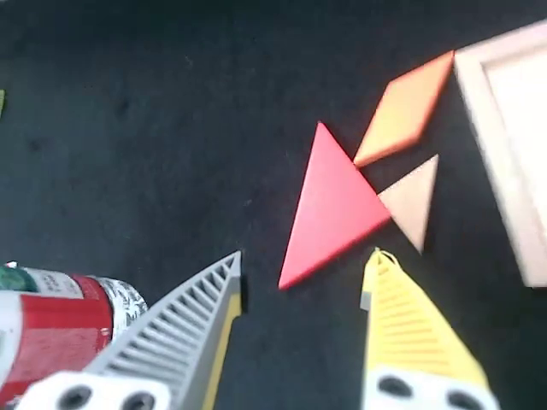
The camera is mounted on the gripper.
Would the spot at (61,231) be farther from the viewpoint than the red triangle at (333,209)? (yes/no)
Yes.
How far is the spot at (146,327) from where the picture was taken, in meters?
0.092
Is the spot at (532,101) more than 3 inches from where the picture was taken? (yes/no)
Yes.
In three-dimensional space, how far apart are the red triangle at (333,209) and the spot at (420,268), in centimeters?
5.1
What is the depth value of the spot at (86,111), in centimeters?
32.1
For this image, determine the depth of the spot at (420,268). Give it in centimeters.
18.8
